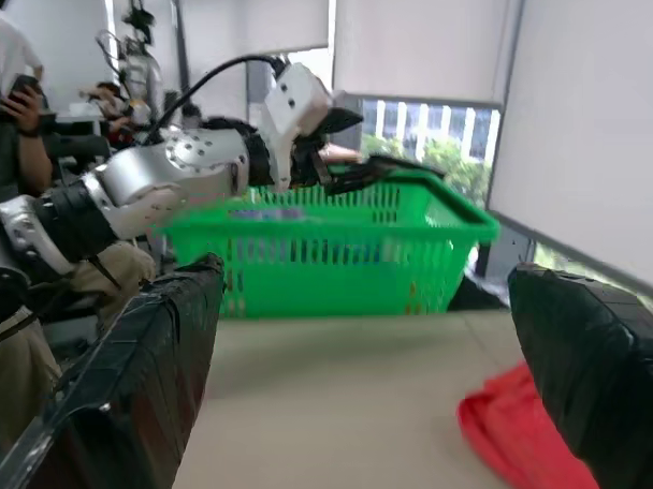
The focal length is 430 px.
Work out whether the spot at (498, 9) or the spot at (174, 330) is the more distant one.
Answer:
The spot at (498, 9).
Can you tell me whether the spot at (227, 144) or the spot at (310, 245) is closer to the camera?
Answer:
The spot at (227, 144).
In this picture, how far from the camera is the spot at (531, 344)? Measure in cm.
Answer:
8.9 centimeters.
